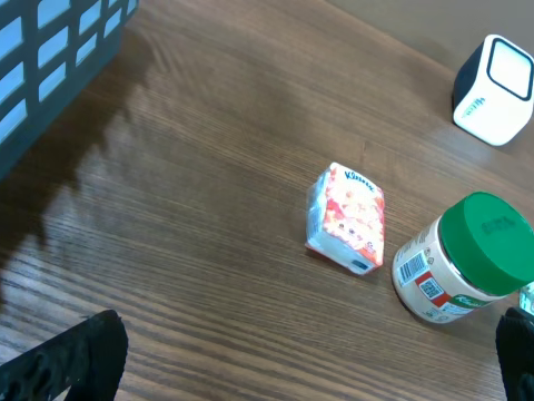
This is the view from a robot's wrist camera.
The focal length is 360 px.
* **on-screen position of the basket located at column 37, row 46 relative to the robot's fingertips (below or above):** above
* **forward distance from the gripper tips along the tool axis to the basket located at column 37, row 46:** 10.6 centimetres
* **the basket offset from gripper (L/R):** left by 12.5 centimetres
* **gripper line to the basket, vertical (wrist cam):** up by 6.4 centimetres
